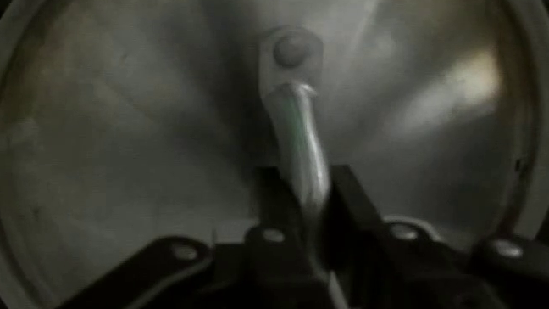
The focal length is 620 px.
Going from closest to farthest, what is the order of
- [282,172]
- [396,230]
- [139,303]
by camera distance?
[139,303], [396,230], [282,172]

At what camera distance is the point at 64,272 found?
19.4cm

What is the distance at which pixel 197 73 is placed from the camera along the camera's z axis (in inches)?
7.34

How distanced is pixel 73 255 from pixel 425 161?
11.5 centimetres

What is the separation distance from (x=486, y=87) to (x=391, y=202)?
0.046 metres

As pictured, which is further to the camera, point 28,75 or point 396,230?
point 28,75

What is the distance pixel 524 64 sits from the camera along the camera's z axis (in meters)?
0.200

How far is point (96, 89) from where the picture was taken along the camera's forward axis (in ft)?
0.608

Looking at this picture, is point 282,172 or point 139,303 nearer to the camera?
point 139,303

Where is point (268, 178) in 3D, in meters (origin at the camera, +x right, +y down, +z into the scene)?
(-0.002, 0.006, 0.160)

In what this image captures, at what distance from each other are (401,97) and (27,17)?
0.371 feet

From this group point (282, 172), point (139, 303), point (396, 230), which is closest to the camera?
point (139, 303)

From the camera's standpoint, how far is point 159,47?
18.4 centimetres

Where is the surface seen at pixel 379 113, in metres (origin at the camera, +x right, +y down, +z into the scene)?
(0.031, -0.013, 0.195)

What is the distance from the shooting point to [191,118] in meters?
0.189

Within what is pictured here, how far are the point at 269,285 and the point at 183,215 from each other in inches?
3.66

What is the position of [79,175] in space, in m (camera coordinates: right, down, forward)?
(-0.062, 0.007, 0.191)

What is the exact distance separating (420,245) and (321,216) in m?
0.035

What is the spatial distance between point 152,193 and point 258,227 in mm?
70

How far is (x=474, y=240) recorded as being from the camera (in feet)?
0.687

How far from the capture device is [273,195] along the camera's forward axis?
15.1 cm

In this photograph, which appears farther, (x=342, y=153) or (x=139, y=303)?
(x=342, y=153)

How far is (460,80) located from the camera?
19.9 cm
